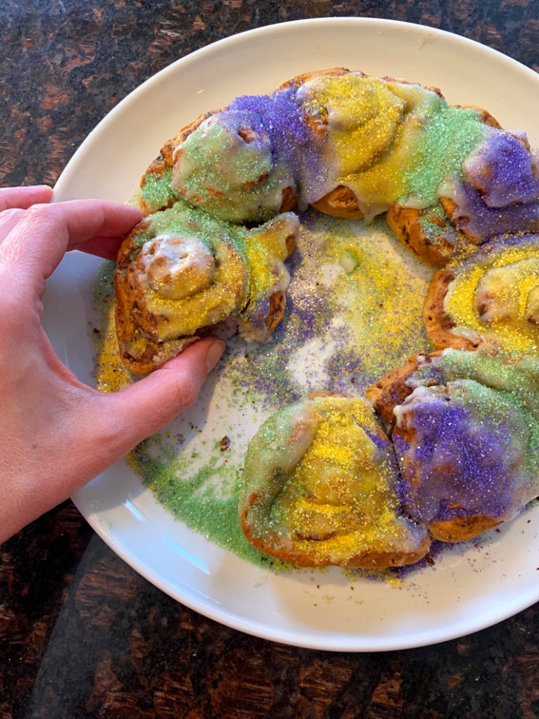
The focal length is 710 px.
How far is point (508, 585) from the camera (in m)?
0.280
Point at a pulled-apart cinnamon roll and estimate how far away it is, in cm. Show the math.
Location: (197, 281)
Edge pixels: (116, 315), (294, 241)
Apparent size = √((294 - 116)² + (315 - 241)²) = 193 px
Real size ≈ 7.8 cm
Distance from the camera = focal length × real size / apparent size = 710 × 7.8 / 193 = 28.7 cm
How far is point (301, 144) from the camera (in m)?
0.290
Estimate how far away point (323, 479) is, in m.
0.266
